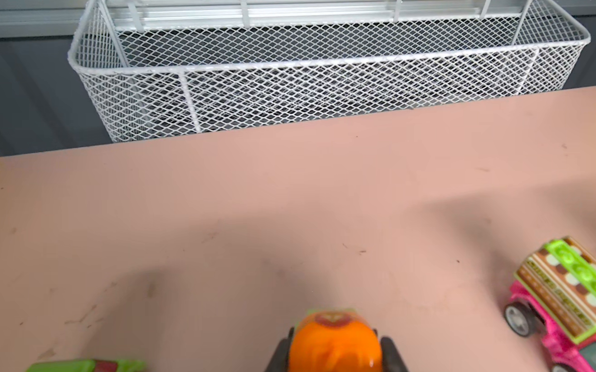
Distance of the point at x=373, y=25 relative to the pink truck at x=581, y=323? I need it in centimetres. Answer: About 28.0 cm.
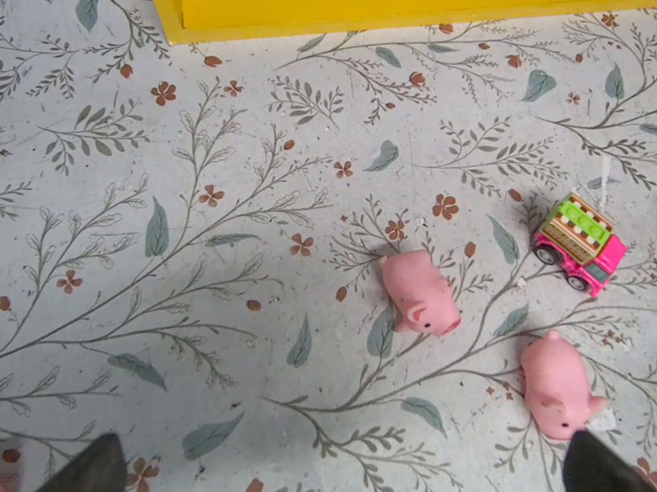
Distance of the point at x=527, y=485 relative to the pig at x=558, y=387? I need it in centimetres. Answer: About 5.0 cm.
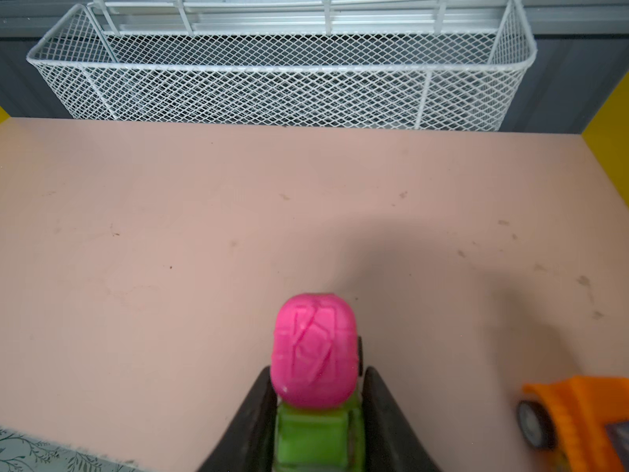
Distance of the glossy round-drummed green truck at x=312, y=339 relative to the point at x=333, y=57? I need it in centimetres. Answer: About 27.3 cm.
